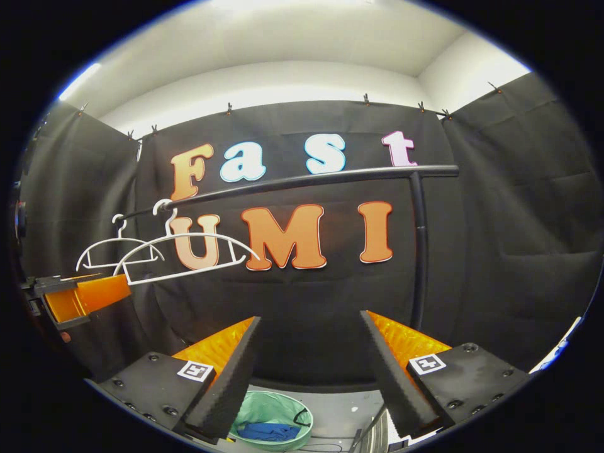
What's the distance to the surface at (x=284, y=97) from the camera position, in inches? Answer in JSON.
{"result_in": 40.9}
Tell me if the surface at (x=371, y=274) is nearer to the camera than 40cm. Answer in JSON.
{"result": false}
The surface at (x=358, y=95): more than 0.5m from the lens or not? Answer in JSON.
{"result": true}
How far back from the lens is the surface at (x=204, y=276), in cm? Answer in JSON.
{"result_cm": 90.5}
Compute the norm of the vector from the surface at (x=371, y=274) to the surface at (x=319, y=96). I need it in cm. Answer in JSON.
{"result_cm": 122.8}
